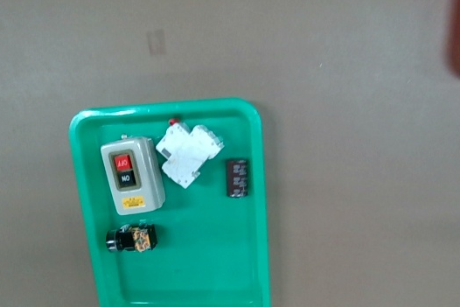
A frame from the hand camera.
> What does the white breaker measure across? Reply in plain English.
The width across the white breaker works out to 0.080 meters.
> Can you tell how far the grey switch box is from the camera? Reply in plain English.
Relative to the camera, the grey switch box sits at a depth of 0.440 meters.
> Which is further off, the green tray or the white breaker? Reply in plain English.
Comparing the green tray with the white breaker, the object at greater depth is the green tray.
